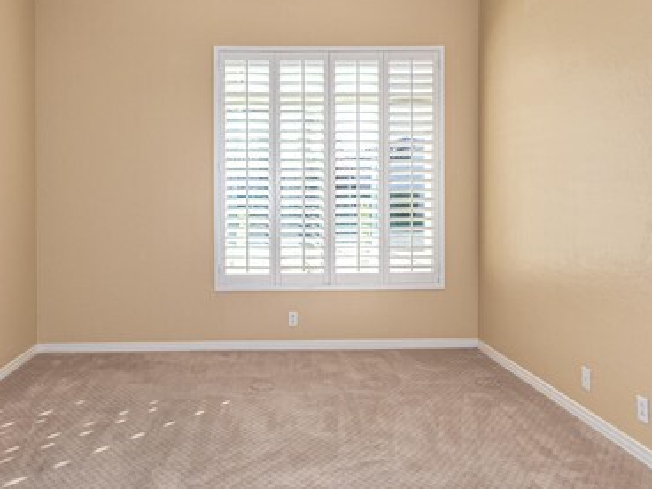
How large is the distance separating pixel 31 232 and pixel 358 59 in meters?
2.78

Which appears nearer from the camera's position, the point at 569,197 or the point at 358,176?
the point at 569,197

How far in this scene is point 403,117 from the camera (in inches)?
183

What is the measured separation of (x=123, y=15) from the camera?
4.33 m

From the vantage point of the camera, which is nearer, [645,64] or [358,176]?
[645,64]

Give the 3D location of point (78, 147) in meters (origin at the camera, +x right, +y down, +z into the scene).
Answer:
(-1.87, -0.73, 4.38)

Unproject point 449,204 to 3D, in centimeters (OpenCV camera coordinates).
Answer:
(93, -32, 480)

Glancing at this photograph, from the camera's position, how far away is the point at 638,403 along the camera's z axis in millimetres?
3002

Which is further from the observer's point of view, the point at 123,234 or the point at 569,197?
the point at 123,234

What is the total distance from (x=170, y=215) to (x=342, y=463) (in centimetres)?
240

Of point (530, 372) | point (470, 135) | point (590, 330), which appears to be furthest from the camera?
point (470, 135)

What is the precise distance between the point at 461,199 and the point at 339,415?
2.12m

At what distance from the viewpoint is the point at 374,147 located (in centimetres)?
463

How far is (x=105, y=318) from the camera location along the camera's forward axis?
4.52 m

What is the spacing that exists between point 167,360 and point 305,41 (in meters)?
2.59

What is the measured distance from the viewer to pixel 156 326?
458 cm

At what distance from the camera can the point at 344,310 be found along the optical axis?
4760 millimetres

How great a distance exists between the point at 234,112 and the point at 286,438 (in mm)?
2439

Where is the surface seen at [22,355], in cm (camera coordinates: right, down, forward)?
(-217, 79, 420)

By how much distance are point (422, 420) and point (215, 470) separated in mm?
1207

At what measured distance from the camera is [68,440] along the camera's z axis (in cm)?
297

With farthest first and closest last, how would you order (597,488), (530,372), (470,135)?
(470,135)
(530,372)
(597,488)

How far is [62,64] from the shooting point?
431 cm
